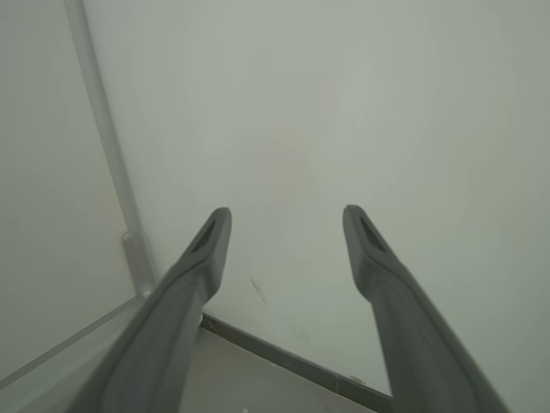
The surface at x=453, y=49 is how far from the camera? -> 11.5in.
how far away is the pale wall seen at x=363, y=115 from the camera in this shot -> 13.4in.
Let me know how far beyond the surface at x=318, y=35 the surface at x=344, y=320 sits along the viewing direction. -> 2.1in.
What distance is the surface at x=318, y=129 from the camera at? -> 14.5in.
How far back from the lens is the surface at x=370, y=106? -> 13.2in.
